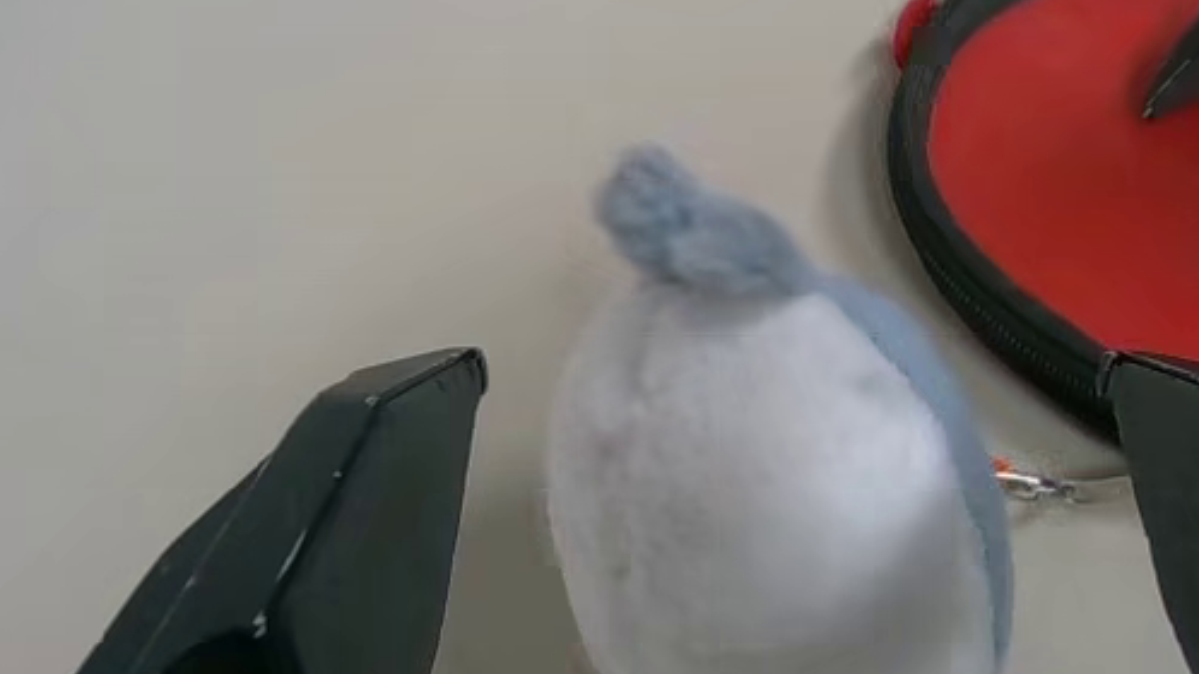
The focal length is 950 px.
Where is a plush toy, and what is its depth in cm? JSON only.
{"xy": [781, 525], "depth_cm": 10.7}
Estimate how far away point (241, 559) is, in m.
0.062
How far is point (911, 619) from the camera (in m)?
0.116
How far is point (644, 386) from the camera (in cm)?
11.7
